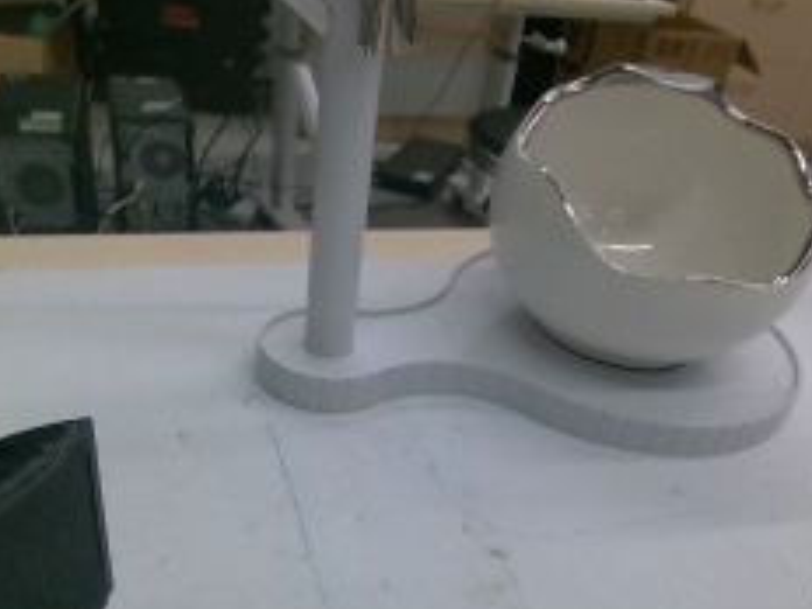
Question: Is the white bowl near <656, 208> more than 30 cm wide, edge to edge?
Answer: No.

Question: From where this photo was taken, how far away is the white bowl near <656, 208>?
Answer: Approximately 37.0 cm.

